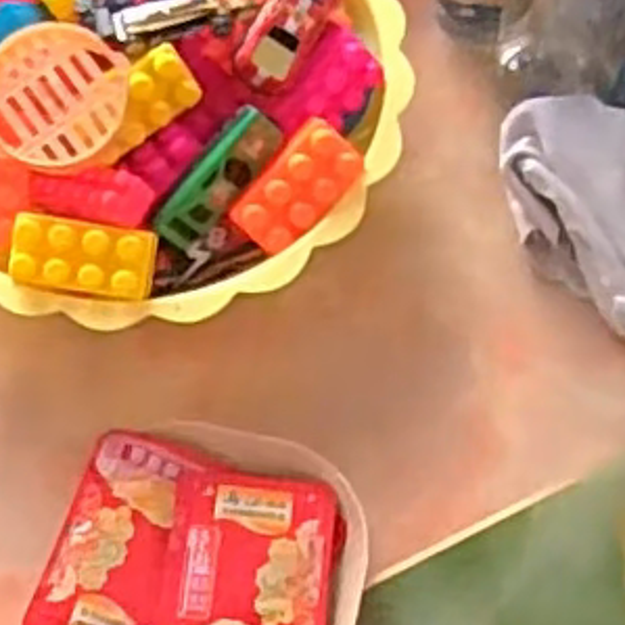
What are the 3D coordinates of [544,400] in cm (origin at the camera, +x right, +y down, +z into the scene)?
(10.7, 4.1, 55.7)

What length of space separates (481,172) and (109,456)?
9.16 inches

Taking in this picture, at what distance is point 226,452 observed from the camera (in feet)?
1.757

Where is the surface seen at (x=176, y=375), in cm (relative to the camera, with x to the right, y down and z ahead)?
(-6.4, 3.0, 56.7)

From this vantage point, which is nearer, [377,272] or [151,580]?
[151,580]

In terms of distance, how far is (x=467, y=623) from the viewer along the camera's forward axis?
523mm

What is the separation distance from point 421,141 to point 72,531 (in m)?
0.262

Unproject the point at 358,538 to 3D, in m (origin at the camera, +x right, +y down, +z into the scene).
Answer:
(0.020, 0.097, 0.516)

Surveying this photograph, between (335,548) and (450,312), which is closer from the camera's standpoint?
(335,548)

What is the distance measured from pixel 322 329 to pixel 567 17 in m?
0.211

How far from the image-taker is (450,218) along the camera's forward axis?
0.595 meters

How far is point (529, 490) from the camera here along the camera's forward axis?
1.774 ft

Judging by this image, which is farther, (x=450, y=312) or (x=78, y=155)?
(x=450, y=312)

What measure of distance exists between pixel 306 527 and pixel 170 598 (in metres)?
0.065

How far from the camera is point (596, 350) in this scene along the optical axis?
569 millimetres

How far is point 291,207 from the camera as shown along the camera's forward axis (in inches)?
20.55

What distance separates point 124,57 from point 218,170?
0.064 m

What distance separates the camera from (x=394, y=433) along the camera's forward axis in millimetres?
551

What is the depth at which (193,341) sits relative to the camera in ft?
1.883

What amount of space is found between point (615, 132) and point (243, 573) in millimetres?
267

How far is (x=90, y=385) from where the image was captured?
22.25 inches
